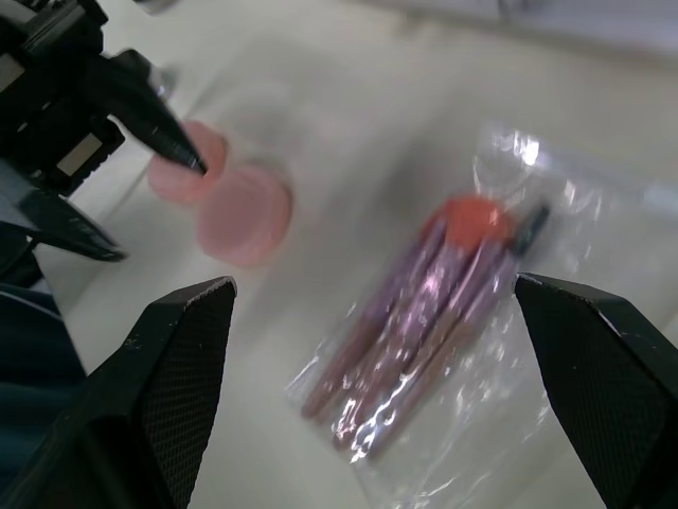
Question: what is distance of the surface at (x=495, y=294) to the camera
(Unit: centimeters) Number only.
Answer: 15.7

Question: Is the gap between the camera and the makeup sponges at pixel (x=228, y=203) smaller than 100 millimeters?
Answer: no

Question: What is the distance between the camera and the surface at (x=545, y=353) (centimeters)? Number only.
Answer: 9.0

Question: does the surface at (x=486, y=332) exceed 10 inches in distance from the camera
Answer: no

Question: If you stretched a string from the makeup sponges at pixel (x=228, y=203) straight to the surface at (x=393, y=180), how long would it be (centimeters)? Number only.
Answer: 9.8

